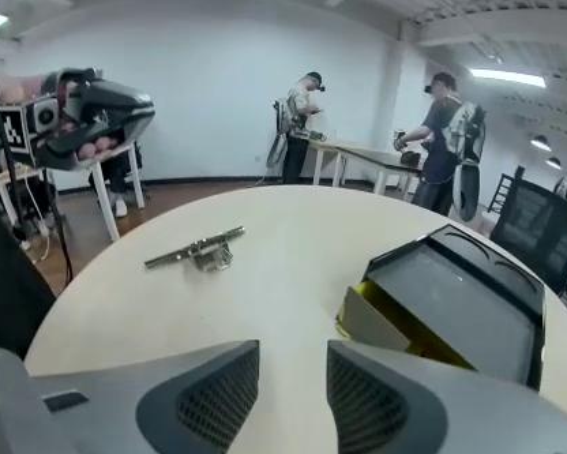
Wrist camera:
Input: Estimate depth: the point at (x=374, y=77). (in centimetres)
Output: About 247.1 centimetres
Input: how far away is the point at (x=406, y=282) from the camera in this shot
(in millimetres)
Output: About 203 millimetres
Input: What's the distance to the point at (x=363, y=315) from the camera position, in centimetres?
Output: About 18.4 centimetres
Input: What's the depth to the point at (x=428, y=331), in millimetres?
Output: About 150 millimetres
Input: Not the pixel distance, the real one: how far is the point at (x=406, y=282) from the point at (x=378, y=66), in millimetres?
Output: About 3479 millimetres
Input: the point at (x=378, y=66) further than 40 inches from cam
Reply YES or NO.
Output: YES
